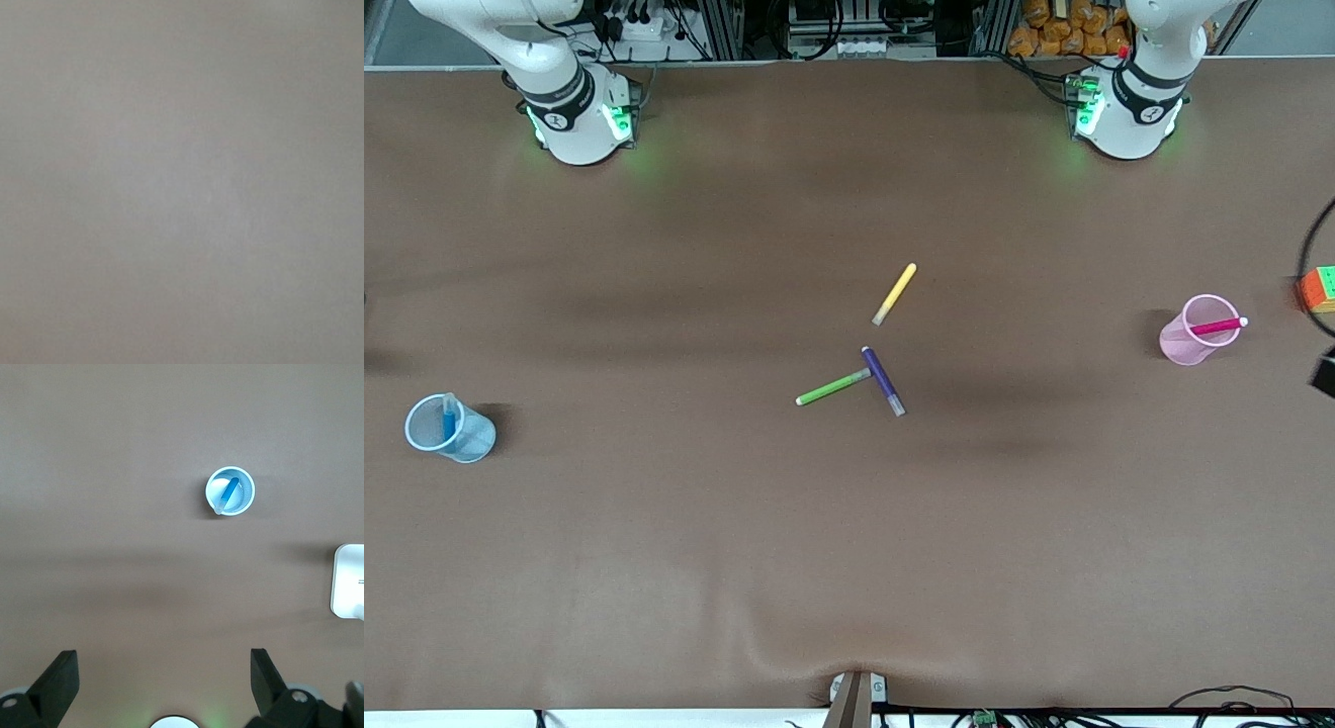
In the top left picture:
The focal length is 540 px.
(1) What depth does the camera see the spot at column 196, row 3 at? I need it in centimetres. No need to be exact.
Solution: It's about 67cm away.
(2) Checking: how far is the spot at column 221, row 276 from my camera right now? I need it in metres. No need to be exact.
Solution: 0.57m or so.
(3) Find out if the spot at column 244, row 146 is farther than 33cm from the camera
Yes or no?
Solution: Yes
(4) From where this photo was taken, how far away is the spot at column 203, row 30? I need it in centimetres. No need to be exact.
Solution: About 66cm.
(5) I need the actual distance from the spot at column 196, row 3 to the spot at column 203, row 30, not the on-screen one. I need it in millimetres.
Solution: Estimated: 40mm.
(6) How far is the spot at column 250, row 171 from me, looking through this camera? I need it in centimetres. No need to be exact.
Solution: Roughly 60cm.
